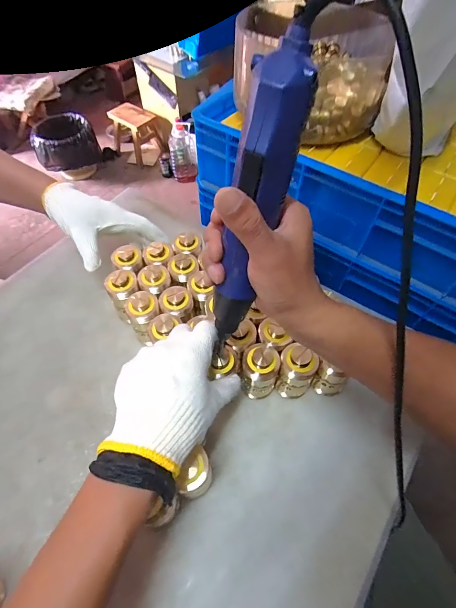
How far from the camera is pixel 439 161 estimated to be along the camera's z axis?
1.425ft

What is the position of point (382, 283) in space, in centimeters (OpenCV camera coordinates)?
(21.9, -3.0, 47.4)

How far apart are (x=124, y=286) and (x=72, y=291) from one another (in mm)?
130

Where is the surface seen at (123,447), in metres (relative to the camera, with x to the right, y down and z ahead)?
(-0.077, 0.105, 0.245)

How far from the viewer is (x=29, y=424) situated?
393 mm

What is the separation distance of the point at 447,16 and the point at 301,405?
382 mm

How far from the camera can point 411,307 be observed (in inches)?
18.31

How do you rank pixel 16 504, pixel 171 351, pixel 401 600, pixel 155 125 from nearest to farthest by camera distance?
pixel 171 351, pixel 16 504, pixel 401 600, pixel 155 125

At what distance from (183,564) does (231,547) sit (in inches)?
1.87

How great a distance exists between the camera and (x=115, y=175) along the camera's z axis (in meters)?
2.047

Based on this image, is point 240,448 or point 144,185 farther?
point 144,185

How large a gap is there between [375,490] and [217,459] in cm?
17.1

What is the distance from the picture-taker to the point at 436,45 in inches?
10.80

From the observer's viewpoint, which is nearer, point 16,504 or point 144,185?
point 16,504

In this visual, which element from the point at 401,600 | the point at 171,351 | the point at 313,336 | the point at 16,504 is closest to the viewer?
the point at 313,336

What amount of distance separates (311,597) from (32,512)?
0.285m

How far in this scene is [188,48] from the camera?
1699mm

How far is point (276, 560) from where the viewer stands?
0.325 m

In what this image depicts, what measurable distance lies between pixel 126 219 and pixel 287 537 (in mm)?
428

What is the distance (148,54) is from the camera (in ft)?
5.868

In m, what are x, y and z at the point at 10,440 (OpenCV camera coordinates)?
(-0.251, 0.157, 0.385)

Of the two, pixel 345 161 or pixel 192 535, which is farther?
pixel 345 161

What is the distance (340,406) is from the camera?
1.328ft
